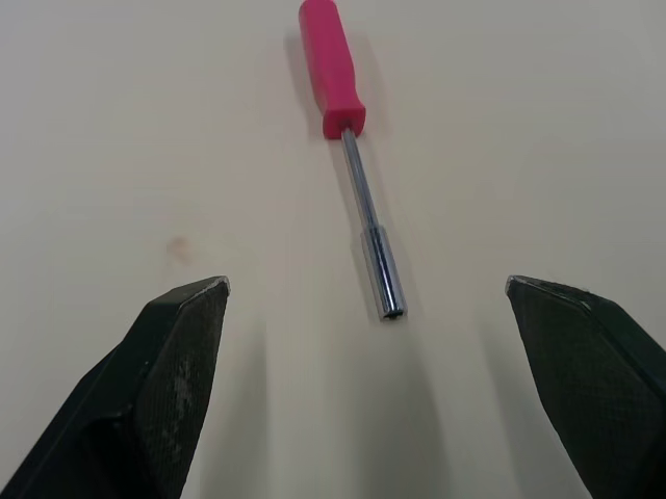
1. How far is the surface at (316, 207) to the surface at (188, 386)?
93 mm.
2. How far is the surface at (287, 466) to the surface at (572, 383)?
76 mm.
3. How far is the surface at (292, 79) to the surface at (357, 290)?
114 mm.
